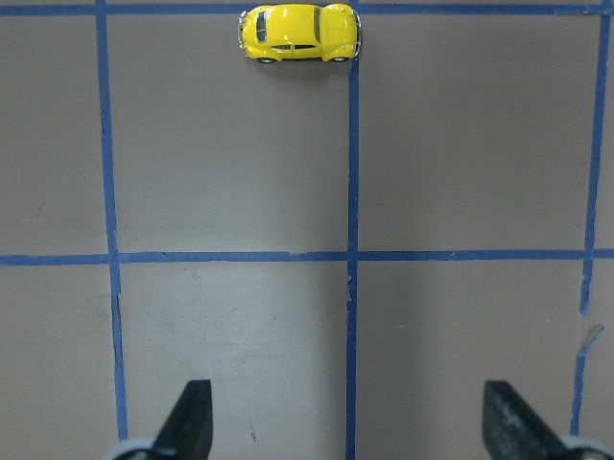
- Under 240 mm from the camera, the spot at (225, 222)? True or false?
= false
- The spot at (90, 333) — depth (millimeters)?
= 460
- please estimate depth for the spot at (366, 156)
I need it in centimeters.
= 44.2
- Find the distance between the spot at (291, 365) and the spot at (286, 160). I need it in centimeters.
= 21.3
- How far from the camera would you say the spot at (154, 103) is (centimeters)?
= 43.3
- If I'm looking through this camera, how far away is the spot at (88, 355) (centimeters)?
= 46.3
